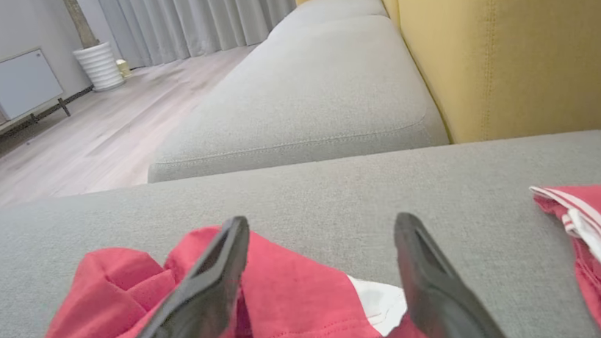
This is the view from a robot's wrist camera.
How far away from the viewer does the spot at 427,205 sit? roughly 31.5 cm
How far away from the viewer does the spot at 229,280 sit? roughly 8.7 cm
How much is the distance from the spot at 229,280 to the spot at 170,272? roughly 15.5 cm
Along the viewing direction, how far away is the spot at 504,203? roughly 29.8 cm
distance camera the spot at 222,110 roughly 77.0 cm
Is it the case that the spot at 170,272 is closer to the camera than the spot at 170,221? yes
